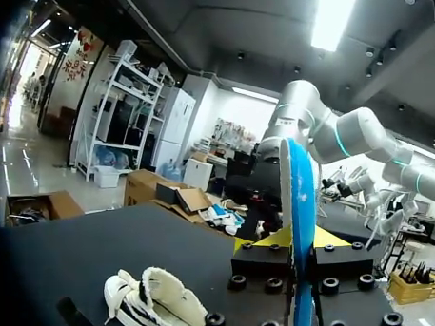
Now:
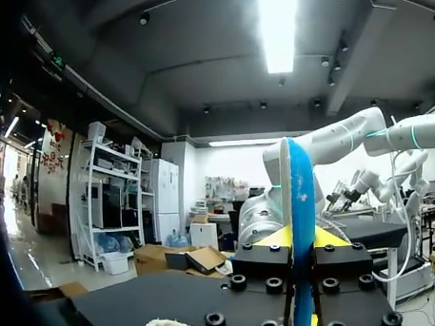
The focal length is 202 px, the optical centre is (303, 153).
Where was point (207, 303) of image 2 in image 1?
[183, 249]
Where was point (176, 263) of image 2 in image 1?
[164, 196]
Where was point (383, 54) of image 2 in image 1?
[427, 67]
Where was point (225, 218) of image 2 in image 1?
[223, 162]
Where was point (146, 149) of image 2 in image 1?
[170, 76]
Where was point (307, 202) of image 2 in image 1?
moved
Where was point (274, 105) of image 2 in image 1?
[307, 73]
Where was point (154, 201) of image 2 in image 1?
[162, 127]
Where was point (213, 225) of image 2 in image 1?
[210, 166]
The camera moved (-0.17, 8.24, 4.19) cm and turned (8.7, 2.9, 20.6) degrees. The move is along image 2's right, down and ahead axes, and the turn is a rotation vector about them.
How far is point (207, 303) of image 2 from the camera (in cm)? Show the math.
In image 1: (183, 249)
Lens distortion: too large to triangulate
Depth ≈ 34.5 cm
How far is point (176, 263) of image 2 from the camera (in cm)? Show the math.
In image 1: (164, 196)
Lens distortion: too large to triangulate
Depth ≈ 104.6 cm
